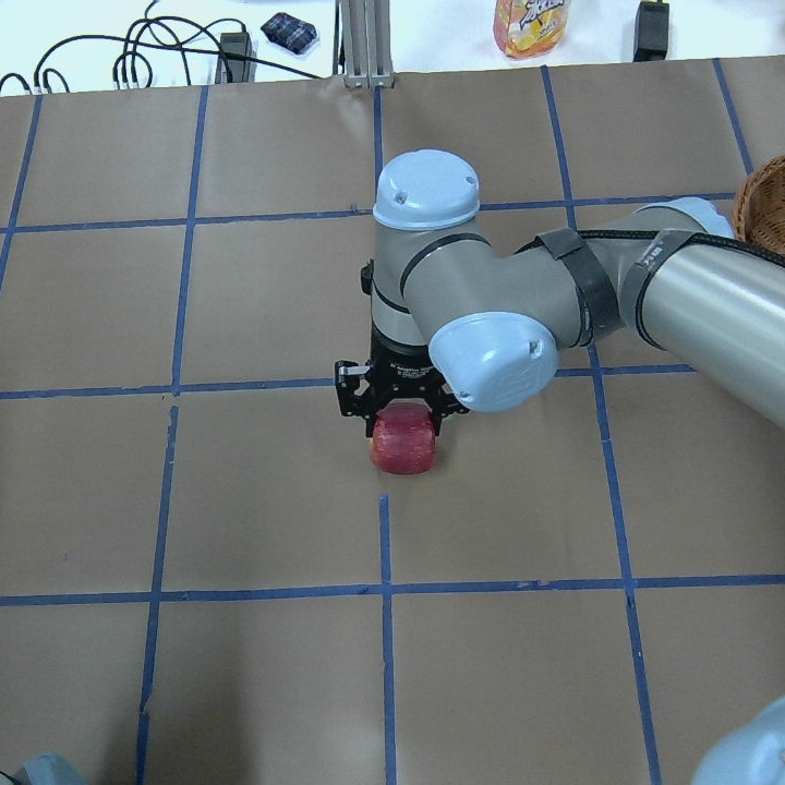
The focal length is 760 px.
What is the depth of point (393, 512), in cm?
81.7
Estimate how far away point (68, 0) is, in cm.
129.1
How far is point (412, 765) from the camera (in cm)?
71.4
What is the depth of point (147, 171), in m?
1.03
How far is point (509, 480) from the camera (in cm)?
82.7
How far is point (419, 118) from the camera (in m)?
1.04
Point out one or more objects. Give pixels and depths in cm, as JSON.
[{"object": "aluminium frame post", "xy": [364, 25], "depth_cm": 97.3}, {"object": "small dark blue pouch", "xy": [296, 35], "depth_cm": 120.3}, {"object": "black power adapter", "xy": [651, 20], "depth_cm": 117.4}, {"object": "yellow juice bottle", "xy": [522, 28], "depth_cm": 114.3}]
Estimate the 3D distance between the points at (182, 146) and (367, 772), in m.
0.81
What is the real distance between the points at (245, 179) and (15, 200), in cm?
31.5
